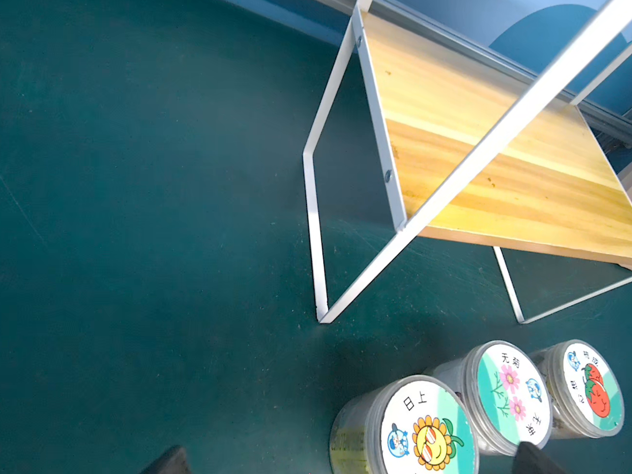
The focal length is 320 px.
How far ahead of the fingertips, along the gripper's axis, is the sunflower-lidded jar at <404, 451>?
about 69 mm
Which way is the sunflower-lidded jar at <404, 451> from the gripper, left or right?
right
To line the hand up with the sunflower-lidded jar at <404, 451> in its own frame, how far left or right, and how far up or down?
right by 32 mm / down by 103 mm
